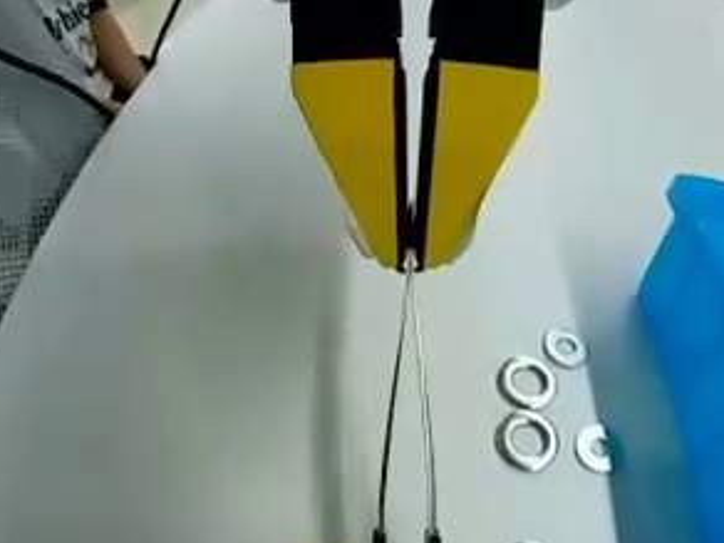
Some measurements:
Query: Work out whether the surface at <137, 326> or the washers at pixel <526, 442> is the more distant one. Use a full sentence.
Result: Out of the surface at <137, 326> and the washers at pixel <526, 442>, the one further from the camera is the surface at <137, 326>.
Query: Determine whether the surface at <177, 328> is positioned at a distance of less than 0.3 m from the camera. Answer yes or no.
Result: Yes
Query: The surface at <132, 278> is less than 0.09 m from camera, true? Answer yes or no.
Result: No
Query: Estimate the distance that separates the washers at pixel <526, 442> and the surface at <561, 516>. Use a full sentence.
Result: The Euclidean distance from the washers at pixel <526, 442> to the surface at <561, 516> measures 0.025 m.
